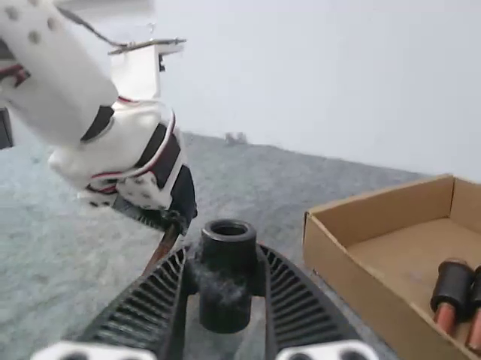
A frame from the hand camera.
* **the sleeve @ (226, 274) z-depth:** 10.7 centimetres
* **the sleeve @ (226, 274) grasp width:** 2.1 centimetres
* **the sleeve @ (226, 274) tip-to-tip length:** 3.6 centimetres
